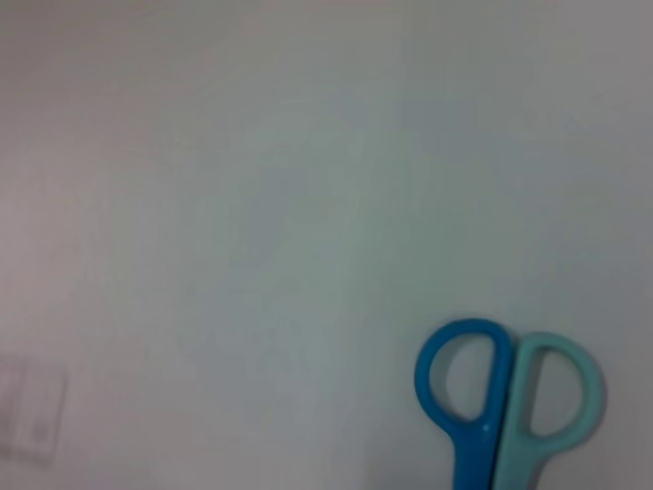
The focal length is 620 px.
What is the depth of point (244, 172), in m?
0.20
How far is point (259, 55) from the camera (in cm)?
20.7
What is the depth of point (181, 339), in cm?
20.4
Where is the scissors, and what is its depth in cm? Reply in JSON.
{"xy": [500, 454], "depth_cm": 18.1}
